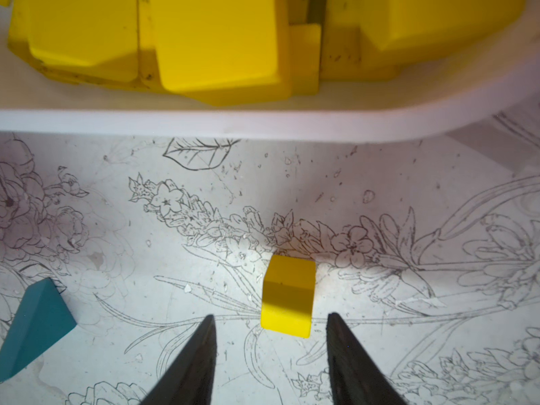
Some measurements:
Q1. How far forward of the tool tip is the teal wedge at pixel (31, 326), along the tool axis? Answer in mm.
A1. 38 mm

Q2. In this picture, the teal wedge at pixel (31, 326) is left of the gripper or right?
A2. Left

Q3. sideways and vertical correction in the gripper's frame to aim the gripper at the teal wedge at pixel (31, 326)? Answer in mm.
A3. Left by 163 mm, then down by 54 mm

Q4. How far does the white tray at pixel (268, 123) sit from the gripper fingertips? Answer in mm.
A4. 80 mm

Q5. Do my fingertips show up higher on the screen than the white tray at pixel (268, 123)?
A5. No

